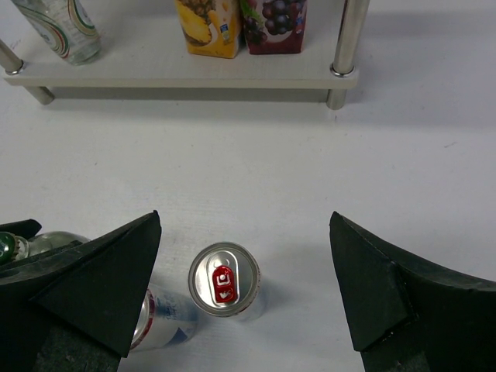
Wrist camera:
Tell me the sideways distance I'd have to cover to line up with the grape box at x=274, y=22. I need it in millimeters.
right: 27 millimeters
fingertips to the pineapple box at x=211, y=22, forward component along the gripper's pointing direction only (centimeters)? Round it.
roughly 29 centimeters
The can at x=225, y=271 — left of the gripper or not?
yes
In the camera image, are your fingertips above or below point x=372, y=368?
above
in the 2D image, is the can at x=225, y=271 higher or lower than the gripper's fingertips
lower
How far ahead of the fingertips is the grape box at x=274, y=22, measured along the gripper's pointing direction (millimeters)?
roughly 290 millimeters
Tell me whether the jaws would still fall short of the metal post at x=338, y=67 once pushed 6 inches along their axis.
yes
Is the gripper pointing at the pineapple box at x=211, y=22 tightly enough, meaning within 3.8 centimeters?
no
